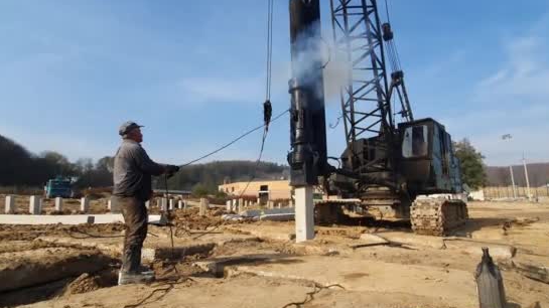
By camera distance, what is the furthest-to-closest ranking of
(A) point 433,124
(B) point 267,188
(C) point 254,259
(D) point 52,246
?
(B) point 267,188 > (A) point 433,124 > (D) point 52,246 > (C) point 254,259

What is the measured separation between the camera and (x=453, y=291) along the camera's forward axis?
11.2ft

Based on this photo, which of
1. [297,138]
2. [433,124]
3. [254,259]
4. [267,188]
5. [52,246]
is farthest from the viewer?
[267,188]

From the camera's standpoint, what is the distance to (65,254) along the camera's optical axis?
4.98 m

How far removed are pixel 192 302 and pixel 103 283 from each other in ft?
6.47

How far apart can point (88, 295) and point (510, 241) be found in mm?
8031

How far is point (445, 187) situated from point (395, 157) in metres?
1.67

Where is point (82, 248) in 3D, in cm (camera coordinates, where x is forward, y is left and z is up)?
(617, 309, -151)

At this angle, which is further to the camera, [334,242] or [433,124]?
[433,124]

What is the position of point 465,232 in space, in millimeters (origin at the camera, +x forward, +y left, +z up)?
(9826, -4859, -1981)

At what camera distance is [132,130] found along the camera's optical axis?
4414 mm

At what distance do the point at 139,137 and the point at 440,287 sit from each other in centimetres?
351

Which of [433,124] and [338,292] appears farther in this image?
[433,124]

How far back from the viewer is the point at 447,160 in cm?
1182

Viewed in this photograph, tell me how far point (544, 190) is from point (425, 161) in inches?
2274

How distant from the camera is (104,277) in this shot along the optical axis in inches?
181

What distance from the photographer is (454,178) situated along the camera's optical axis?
12603 mm

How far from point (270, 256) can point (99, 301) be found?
9.18 feet

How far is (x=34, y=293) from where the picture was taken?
167 inches

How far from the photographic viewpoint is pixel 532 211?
20.8 meters

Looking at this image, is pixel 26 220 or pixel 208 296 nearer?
pixel 208 296

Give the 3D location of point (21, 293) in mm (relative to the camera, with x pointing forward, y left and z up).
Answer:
(4185, 2753, -1519)

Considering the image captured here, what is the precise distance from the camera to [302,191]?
7310mm
